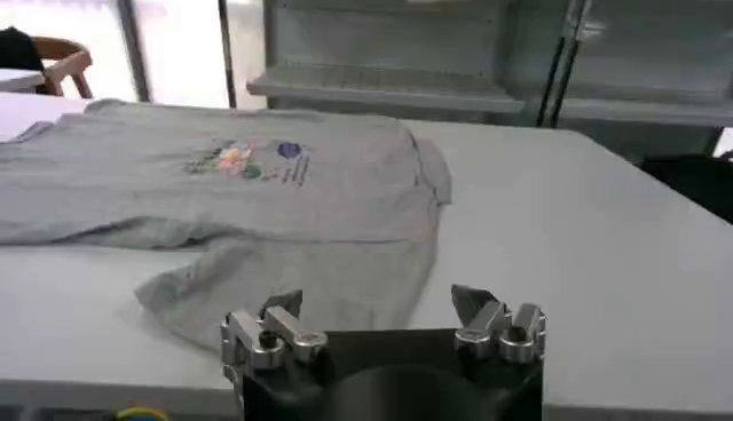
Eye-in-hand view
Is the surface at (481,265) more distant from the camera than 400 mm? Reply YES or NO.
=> NO
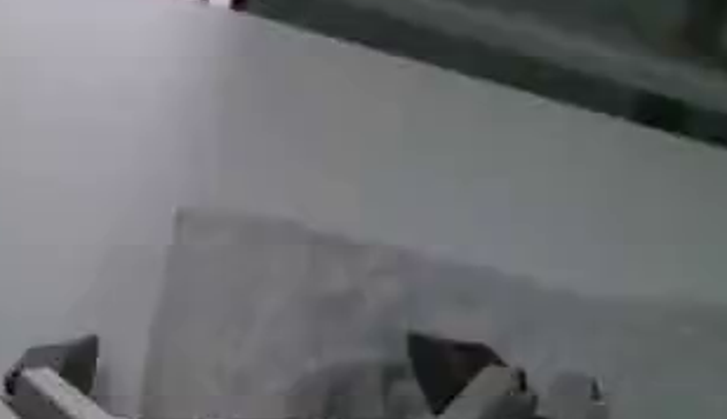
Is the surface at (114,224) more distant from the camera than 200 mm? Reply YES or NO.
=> YES
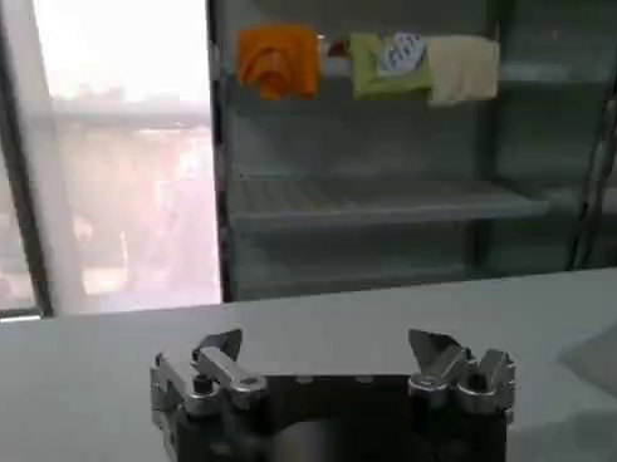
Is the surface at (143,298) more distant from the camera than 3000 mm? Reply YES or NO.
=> NO
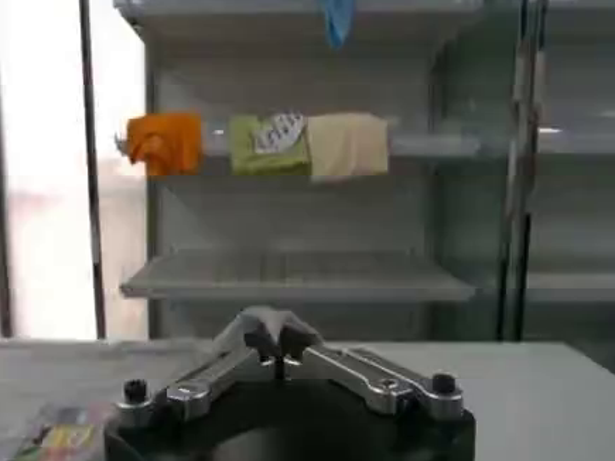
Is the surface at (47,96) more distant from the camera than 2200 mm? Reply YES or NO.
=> NO
